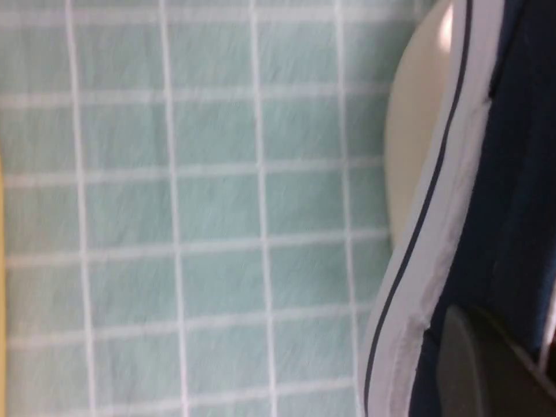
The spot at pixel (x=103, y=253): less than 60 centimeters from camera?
Yes.

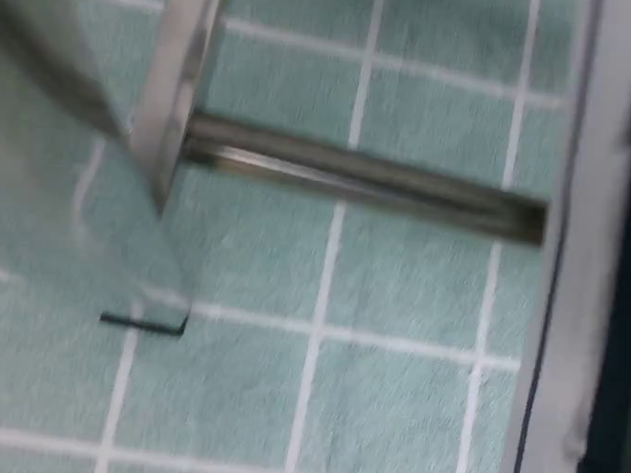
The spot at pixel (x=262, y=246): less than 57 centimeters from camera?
Yes.

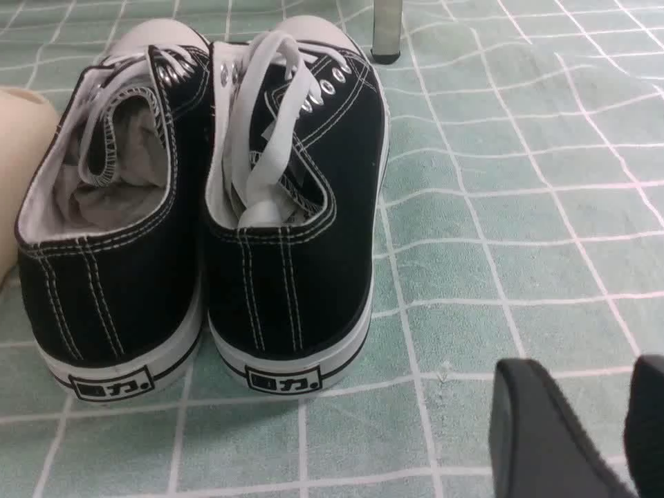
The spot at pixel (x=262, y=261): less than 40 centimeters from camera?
Yes.

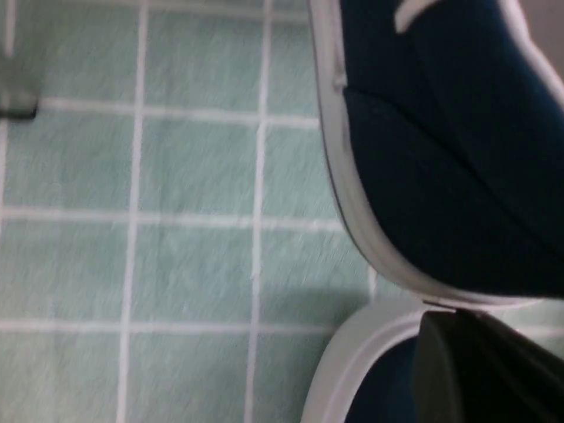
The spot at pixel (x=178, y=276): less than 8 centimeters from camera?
No.

